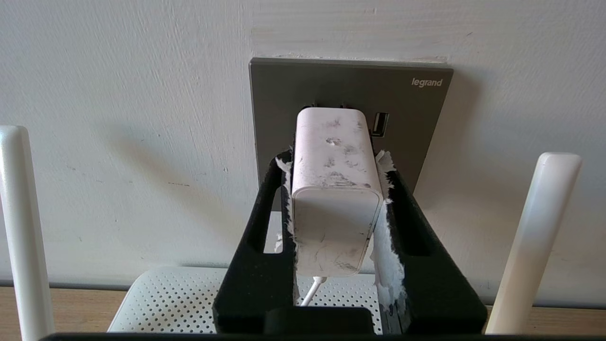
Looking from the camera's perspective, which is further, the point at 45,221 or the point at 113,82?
the point at 45,221

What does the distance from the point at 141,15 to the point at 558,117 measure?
0.213m

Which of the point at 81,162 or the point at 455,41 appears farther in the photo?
the point at 81,162

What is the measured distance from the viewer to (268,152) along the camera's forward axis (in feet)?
0.553

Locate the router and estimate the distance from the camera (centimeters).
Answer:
(189, 298), 22.0 centimeters

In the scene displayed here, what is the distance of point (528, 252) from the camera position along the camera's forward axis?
140 mm

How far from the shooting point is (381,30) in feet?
0.454

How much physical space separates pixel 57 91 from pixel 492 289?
323 mm

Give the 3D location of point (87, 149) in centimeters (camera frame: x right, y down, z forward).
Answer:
(-12.6, -1.5, 17.8)

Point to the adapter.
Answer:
[333, 189]

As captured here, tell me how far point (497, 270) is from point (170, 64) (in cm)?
26.2

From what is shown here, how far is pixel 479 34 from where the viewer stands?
0.138 metres

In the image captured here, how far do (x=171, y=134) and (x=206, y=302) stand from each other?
121 millimetres

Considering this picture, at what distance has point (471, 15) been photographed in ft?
0.438

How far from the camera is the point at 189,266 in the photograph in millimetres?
239

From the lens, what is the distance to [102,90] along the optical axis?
157mm

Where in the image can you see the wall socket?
(350, 104)

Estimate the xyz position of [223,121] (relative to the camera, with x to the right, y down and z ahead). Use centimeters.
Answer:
(-4.3, -2.9, 16.6)

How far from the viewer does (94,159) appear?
0.182 meters

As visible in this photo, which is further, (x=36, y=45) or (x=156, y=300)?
(x=156, y=300)
